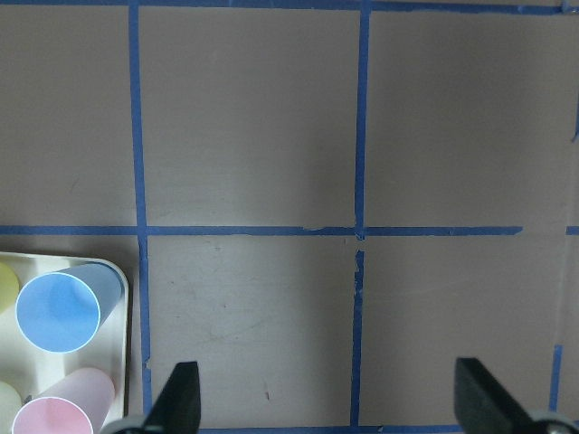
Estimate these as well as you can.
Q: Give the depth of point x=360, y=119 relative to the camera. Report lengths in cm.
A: 45.2
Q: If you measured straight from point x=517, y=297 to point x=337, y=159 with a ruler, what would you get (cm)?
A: 26.6
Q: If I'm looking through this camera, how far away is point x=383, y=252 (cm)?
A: 47.2
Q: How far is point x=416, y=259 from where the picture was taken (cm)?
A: 47.4
